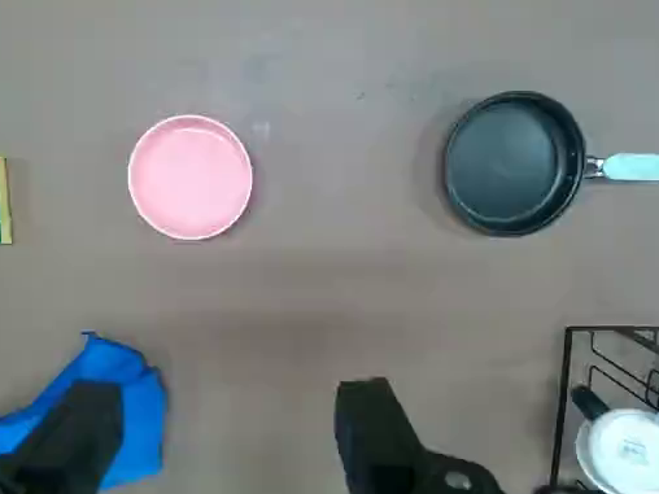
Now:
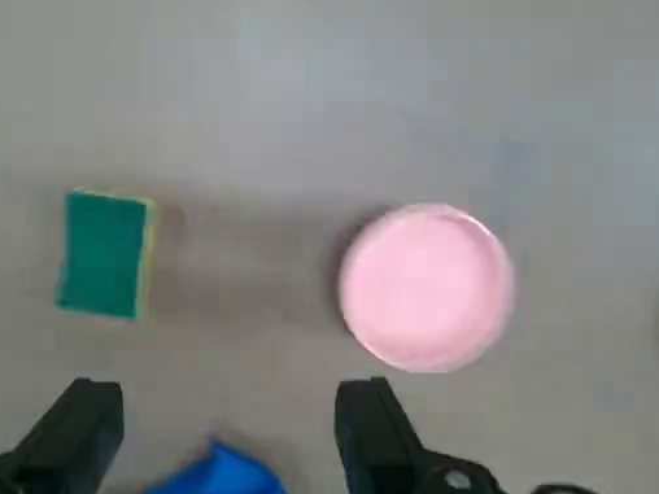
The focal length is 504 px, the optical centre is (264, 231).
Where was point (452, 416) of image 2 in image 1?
[264, 282]
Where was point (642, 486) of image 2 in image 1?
[436, 314]
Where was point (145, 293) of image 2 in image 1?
[11, 227]
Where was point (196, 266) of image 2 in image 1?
[41, 199]
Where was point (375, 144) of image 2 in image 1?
[147, 82]
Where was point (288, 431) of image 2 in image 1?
[141, 315]
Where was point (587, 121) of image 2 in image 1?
[301, 31]
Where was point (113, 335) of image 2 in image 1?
out of view
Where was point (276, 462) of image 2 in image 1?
[139, 342]
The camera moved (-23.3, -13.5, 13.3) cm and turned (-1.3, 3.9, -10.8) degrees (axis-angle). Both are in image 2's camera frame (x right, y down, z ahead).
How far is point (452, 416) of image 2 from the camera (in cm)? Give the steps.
Match in image 1: (264, 282)
Lens distortion: small
Without the rotation = (264, 282) rotated by (1.3, -3.9, 10.8) degrees = (221, 267)
Shift in x = 221 - 452 = -231 px
Pixels from centre = 221 - 264 = -43 px
Depth = (focal length * move right - pixels from centre * move ahead) / shift = (504 * (-23.3) - (-43) * 13.3) / (-231) = (-11743.2 - (-571.9)) / (-231) = -11171.3 / (-231) = 48.4 cm
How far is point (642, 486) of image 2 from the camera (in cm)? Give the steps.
Match in image 1: (436, 314)
Lens distortion: small
Without the rotation = (436, 314) rotated by (1.3, -3.9, 10.8) degrees = (381, 328)
Shift in x = 381 - 642 = -261 px
Pixels from centre = 381 - 264 = 117 px
Depth = (focal length * move right - pixels from centre * move ahead) / shift = (504 * (-23.3) - 117 * 13.3) / (-261) = (-11743.2 - 1556.1) / (-261) = -13299.3 / (-261) = 51.0 cm
